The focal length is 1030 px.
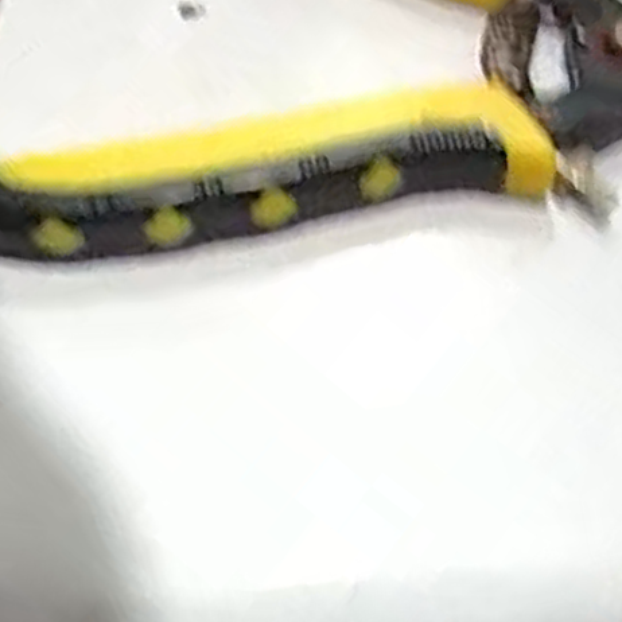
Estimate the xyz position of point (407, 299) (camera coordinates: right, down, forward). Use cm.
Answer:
(1.6, -0.2, 17.2)

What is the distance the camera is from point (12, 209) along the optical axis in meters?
0.167

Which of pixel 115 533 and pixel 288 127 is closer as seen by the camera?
pixel 115 533

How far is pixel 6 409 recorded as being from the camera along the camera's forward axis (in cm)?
16.0

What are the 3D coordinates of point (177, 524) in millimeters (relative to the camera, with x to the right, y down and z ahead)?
(-19, 30, 152)

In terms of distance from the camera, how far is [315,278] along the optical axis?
17.3cm

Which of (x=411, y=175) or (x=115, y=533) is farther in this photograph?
(x=411, y=175)

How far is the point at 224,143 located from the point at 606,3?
0.277 feet

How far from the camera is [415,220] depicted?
0.176m

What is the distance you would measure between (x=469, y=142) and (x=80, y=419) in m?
0.076

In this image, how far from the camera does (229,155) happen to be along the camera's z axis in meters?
0.169

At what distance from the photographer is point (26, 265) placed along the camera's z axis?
0.171 meters

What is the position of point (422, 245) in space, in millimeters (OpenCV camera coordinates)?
(19, -11, 175)

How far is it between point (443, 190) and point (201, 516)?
0.219 feet

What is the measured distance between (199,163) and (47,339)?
3.6 centimetres

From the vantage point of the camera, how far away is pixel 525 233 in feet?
0.572

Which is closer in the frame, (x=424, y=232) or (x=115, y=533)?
(x=115, y=533)

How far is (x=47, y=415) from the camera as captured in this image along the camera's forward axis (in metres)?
0.159

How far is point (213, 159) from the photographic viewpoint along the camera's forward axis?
0.169 metres
